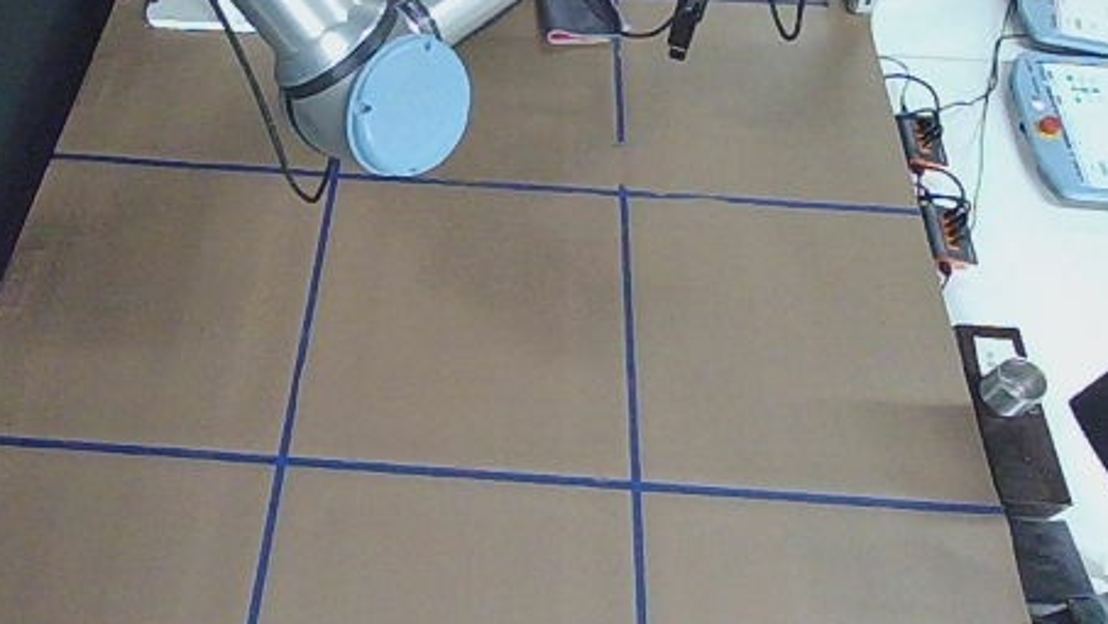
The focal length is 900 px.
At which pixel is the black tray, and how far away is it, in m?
(1021, 449), 1.069 m
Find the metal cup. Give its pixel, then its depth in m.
(1006, 390), 1.079 m
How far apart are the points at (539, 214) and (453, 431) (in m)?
0.327
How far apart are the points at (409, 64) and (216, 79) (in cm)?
72.8
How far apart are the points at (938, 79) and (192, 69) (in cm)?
120.8
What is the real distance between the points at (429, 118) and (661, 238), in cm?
56.0
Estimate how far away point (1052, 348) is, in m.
1.219
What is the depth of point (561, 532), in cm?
97.8
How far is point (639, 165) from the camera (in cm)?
126.8
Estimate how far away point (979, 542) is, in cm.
97.0
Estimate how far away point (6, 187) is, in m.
1.341
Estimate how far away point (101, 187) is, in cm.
124.3
